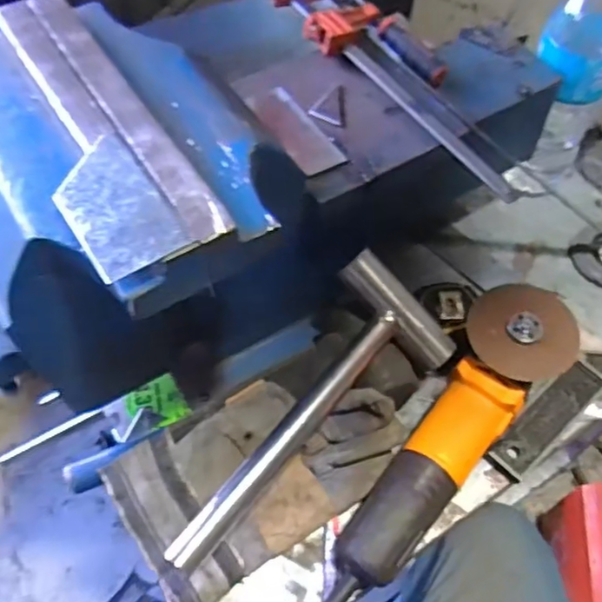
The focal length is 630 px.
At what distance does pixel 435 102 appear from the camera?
0.540m

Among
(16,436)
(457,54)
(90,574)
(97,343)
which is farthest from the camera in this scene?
(16,436)

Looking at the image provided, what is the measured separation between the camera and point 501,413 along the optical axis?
522mm

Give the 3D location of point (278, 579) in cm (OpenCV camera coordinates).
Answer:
(-1.9, 23.1, 49.8)

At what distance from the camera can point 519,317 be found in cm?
53.0

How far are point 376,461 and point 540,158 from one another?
0.444 m

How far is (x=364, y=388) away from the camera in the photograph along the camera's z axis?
520 millimetres

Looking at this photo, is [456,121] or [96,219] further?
[456,121]

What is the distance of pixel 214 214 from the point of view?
369 mm

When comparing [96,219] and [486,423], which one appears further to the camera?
[486,423]

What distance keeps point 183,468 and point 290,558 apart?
0.386 ft

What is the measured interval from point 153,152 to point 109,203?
0.153 ft

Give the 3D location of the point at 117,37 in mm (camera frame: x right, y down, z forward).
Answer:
(-126, -180, 468)

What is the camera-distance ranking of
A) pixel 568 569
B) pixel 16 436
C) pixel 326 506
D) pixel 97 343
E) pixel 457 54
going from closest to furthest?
pixel 97 343, pixel 326 506, pixel 457 54, pixel 568 569, pixel 16 436

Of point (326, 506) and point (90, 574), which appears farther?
point (90, 574)

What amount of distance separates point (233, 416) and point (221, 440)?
23 millimetres

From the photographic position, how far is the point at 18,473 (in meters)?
1.066

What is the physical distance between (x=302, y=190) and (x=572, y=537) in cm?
71.9

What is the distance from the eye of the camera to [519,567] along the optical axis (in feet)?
1.761

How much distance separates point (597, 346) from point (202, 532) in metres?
0.447

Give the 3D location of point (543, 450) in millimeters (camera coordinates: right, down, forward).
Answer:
(223, 137, 550)

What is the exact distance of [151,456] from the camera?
53.0 centimetres

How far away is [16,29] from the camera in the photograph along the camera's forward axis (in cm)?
46.3
